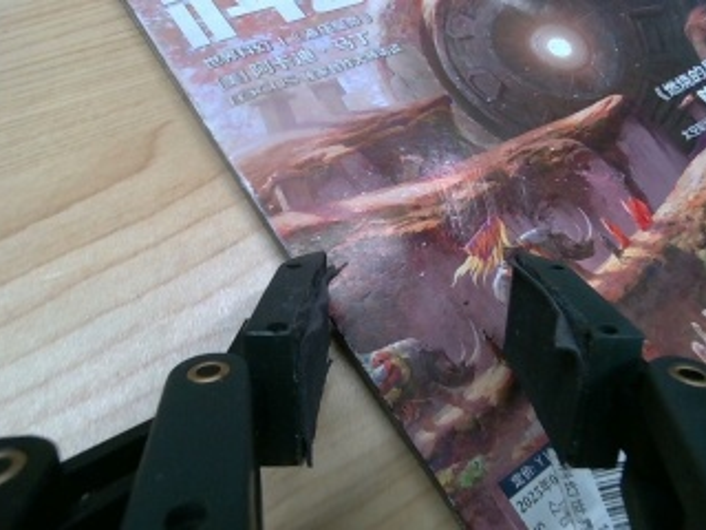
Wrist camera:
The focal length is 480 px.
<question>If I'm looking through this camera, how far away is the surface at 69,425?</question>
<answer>~9.6 centimeters</answer>
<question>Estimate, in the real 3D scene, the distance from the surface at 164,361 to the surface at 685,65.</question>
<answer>~19.4 centimeters</answer>
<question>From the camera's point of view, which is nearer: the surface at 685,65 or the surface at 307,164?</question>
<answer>the surface at 307,164</answer>
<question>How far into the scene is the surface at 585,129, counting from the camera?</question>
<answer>~14.4 centimeters</answer>
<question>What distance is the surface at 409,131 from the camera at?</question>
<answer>~13.3 centimeters</answer>
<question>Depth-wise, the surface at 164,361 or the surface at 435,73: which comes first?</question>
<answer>the surface at 164,361</answer>
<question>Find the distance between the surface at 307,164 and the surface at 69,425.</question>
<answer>~7.6 centimeters</answer>
